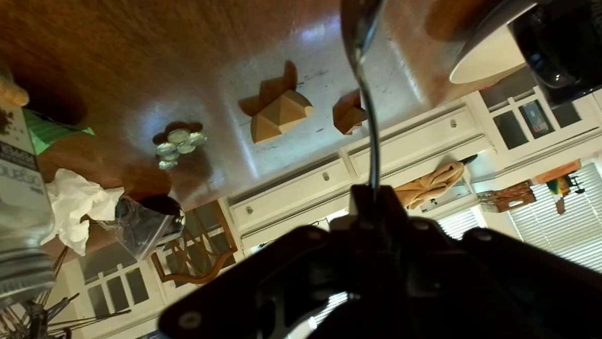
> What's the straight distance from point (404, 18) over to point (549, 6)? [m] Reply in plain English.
I get 0.13 meters.
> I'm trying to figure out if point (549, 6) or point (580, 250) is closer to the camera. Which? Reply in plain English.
It looks like point (549, 6) is nearer.
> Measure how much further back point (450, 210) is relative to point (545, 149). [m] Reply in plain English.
Approximately 0.29 meters.
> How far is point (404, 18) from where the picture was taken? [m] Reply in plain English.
That's 0.28 meters.
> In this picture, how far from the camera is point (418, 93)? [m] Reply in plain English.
Somewhere near 0.53 meters.
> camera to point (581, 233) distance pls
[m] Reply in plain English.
That's 2.07 meters.
